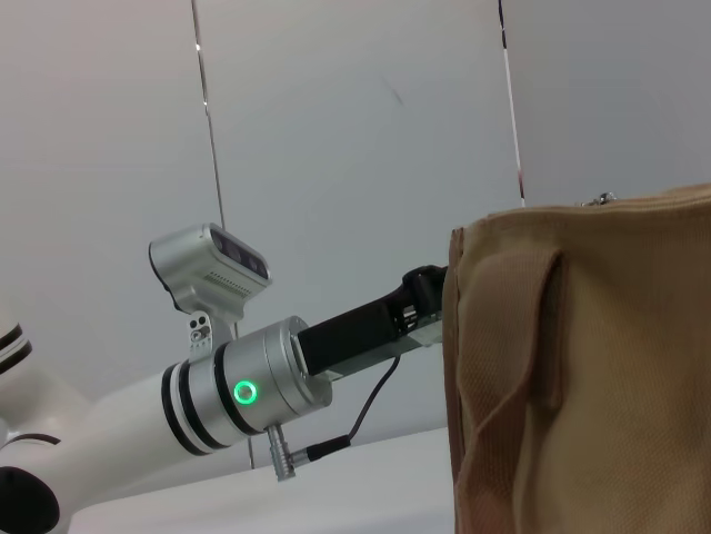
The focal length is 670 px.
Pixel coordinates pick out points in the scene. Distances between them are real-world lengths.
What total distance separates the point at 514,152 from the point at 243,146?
0.36 m

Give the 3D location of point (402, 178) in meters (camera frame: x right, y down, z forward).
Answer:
(0.051, -0.115, 0.859)

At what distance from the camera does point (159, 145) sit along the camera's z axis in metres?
0.78

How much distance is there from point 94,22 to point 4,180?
20.3 cm

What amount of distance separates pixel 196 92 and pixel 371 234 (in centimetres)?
26.8

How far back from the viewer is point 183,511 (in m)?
0.70

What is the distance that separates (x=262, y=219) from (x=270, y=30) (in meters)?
0.23

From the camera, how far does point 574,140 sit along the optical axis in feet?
2.74

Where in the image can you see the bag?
(590, 378)

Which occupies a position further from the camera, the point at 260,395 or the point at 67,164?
the point at 67,164

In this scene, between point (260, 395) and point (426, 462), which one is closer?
point (260, 395)

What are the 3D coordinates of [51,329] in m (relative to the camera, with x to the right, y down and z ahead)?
(-0.341, 0.067, 0.744)

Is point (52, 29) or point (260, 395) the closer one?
point (260, 395)

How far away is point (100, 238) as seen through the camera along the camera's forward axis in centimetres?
75.8

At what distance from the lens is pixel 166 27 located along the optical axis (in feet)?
2.58

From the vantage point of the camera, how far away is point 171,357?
2.540 feet

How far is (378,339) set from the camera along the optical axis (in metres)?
0.40

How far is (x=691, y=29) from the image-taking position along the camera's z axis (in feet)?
2.27
